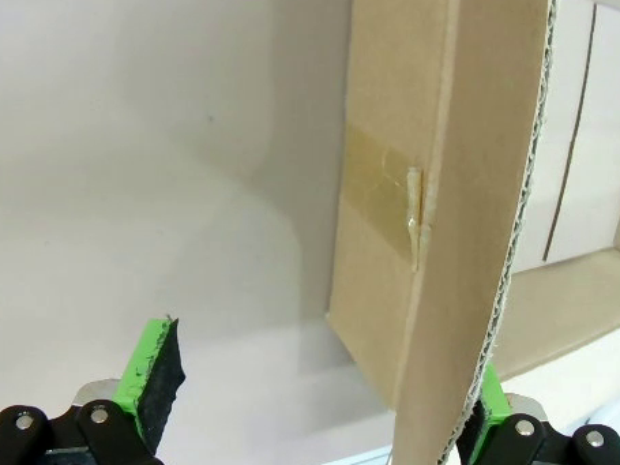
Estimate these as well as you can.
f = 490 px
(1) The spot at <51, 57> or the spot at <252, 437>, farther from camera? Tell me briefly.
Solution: The more distant is the spot at <252, 437>.
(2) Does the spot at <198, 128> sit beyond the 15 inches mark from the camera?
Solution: no
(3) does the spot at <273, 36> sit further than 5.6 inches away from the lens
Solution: yes
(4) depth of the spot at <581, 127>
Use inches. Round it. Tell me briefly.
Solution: Depth: 13 inches.
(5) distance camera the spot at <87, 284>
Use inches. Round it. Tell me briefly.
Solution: Estimated at 9 inches.
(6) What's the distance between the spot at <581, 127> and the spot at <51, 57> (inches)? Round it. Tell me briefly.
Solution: I get 14 inches.
